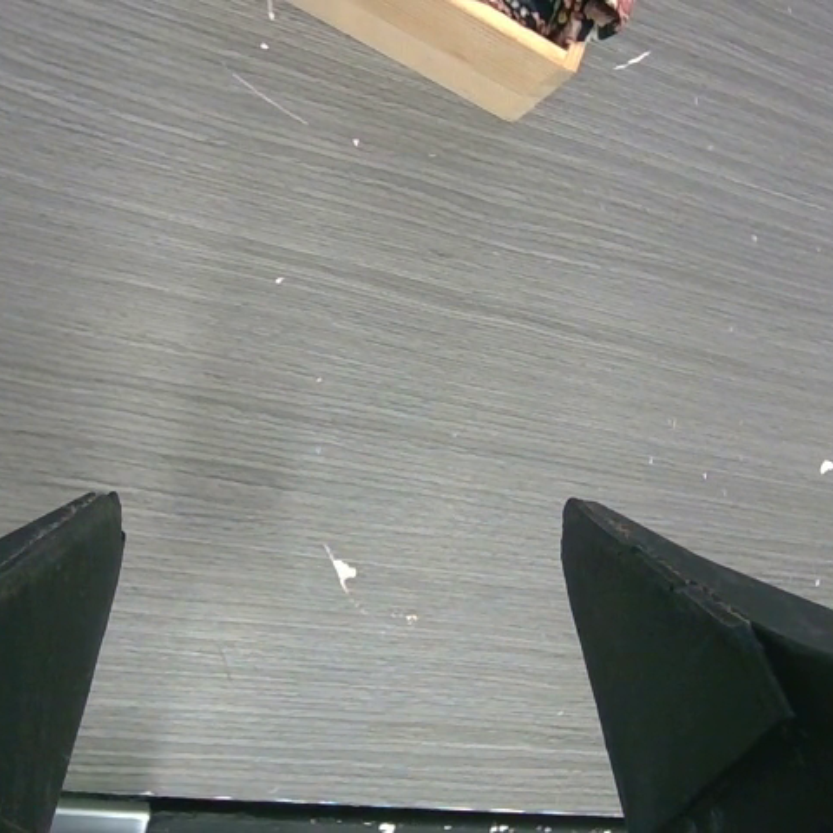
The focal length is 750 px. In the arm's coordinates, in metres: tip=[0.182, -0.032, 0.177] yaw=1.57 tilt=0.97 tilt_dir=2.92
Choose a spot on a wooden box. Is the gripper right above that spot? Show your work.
Wooden box: pixel (452, 39)
Where the gripper would land: (221, 488)
Error right in the image ≈ 0.089 m
Error up in the image ≈ 0.188 m
Image right, in the arm's axes = (cos(yaw), sin(yaw)) = (cos(1.57), sin(1.57)) = (0.001, 1.000)
Image up, in the arm's axes = (-sin(yaw), cos(yaw)) = (-1.000, 0.001)
Move = error right × image right + error up × image up = 0.089 × (0.001, 1.000) + 0.188 × (-1.000, 0.001) = (-0.188, 0.089) m
Goal = tip + move = (0.182, -0.032) + (-0.188, 0.089) = (-0.006, 0.057) m
Distance to move = √((-0.188)² + 0.089²) = 0.208 m
Lined up (within 0.02 m)? 0.208 ≥ 0.02, so no
